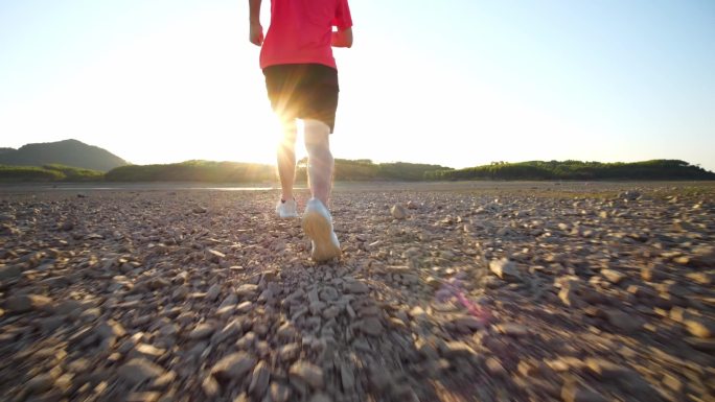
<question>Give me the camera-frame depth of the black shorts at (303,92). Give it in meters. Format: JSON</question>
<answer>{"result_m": 1.935}</answer>
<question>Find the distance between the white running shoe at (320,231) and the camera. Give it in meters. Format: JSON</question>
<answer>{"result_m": 1.621}</answer>
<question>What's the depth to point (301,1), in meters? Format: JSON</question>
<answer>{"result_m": 1.902}</answer>
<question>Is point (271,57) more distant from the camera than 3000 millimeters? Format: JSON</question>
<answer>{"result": false}</answer>
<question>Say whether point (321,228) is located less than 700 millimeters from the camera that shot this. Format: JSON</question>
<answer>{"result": false}</answer>
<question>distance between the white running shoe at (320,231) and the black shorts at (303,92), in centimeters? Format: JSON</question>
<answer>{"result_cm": 77.2}</answer>
